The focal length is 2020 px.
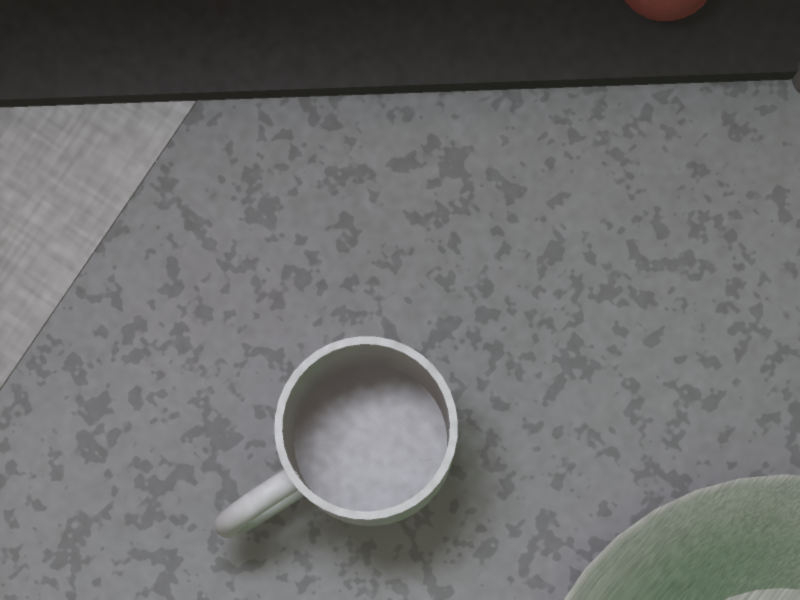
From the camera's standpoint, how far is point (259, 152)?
872mm

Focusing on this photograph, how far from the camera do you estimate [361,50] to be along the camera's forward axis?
2.825ft

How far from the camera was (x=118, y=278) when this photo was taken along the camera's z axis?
865 millimetres

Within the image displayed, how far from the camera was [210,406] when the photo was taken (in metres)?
0.86

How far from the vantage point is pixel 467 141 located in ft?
2.86

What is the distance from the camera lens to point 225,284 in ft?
2.83

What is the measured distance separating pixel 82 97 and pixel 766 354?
0.31m

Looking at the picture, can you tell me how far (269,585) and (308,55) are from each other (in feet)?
0.74

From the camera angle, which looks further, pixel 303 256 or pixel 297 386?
pixel 303 256

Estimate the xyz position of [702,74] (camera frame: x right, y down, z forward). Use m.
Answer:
(0.129, -0.096, 0.858)

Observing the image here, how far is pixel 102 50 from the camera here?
86.2 cm

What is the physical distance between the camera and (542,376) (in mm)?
857

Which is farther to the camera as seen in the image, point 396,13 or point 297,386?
point 396,13

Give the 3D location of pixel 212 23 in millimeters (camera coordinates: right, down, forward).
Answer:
(-80, -118, 863)

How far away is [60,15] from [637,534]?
0.33 m

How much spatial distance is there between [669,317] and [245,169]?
19.3cm
